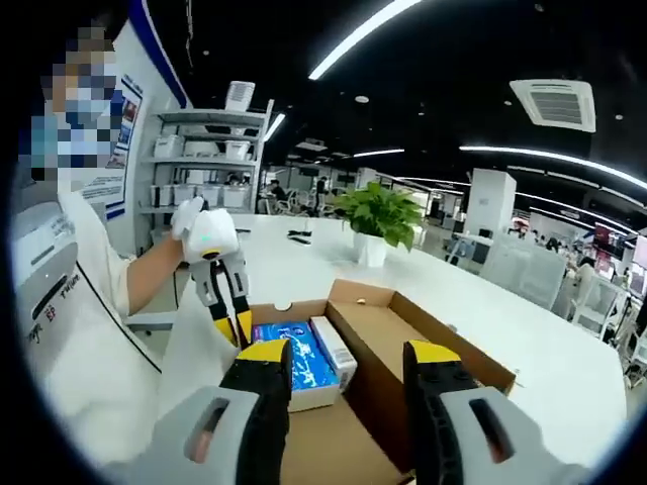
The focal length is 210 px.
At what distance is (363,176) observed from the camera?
5.527 metres

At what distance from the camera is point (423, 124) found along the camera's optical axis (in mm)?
3297

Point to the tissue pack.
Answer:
(297, 366)

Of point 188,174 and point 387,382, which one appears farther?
point 188,174

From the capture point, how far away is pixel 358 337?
267mm

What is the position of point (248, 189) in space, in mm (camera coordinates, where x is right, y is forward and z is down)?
(-1079, 2248, -666)

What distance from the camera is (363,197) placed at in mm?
773

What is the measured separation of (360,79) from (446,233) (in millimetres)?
4410

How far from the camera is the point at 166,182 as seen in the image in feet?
7.274

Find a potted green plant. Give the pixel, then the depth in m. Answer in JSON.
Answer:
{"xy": [380, 216], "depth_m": 0.764}

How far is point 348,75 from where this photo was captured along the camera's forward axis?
2210 millimetres

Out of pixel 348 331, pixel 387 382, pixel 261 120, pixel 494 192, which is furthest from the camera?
pixel 494 192

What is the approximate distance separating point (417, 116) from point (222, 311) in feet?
12.933

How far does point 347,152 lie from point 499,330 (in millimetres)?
5571

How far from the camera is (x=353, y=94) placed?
2743 mm

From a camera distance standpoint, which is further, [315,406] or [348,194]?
[348,194]

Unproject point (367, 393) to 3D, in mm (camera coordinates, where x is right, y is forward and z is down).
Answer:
(35, 233, 195)

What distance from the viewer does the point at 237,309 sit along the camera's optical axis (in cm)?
25.8

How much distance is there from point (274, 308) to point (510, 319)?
2.288 feet
